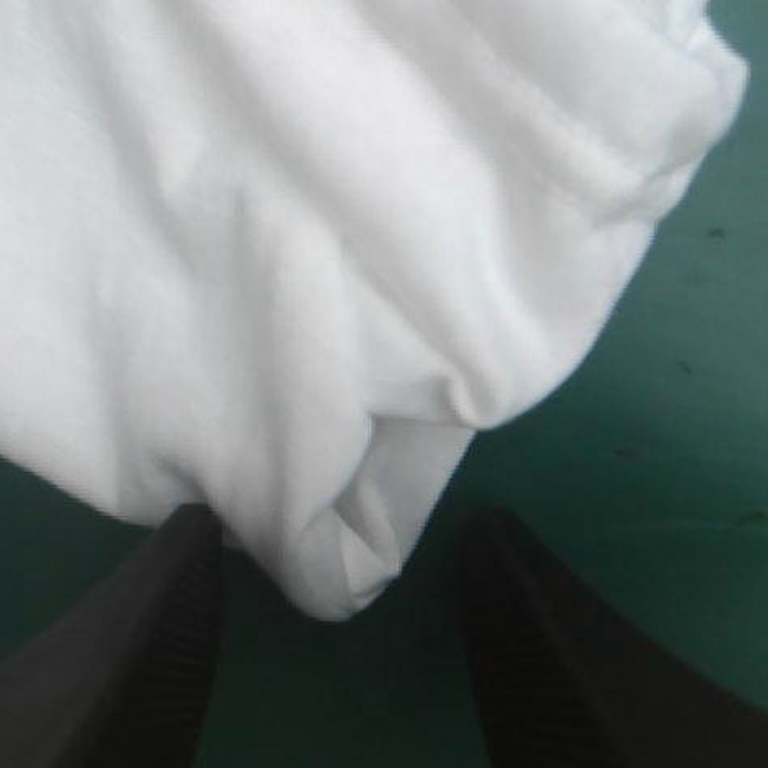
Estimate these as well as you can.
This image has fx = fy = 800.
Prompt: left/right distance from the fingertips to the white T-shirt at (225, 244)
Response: 1.7 cm left.

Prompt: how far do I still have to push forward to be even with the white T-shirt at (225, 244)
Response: 0.9 cm.

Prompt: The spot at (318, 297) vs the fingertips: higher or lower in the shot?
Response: Higher.

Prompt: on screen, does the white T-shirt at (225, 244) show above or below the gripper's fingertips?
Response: Above.

